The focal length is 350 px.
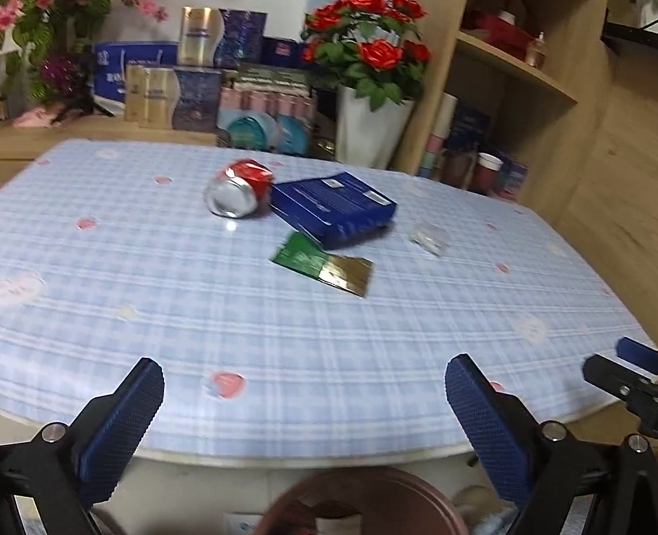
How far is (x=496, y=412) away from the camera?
0.079m

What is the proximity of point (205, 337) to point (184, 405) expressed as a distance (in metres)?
0.071

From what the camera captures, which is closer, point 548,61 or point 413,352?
point 413,352

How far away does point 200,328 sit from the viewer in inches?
11.59

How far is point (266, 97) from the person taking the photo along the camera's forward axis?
0.638 metres

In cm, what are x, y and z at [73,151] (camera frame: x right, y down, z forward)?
(-49.7, -22.7, 52.5)

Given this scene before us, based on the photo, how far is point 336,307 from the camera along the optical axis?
1.189 feet

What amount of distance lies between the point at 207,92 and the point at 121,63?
0.314 m

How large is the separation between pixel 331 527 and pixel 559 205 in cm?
98.0

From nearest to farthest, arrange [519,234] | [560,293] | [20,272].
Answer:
[20,272], [560,293], [519,234]

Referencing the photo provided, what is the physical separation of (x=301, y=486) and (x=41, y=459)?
1.154ft

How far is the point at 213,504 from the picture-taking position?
21.40 inches

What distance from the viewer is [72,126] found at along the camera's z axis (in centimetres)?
70.6

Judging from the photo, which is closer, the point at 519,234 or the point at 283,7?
the point at 519,234

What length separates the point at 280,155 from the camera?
2.260ft

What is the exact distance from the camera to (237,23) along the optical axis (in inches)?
26.70

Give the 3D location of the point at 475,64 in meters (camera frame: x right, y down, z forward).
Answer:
(0.481, -0.640, 0.913)

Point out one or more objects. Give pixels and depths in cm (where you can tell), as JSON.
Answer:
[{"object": "clear wrapper", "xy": [429, 239]}, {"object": "table", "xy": [77, 313], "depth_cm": 26.2}, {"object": "bin", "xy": [440, 506], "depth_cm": 34.5}]
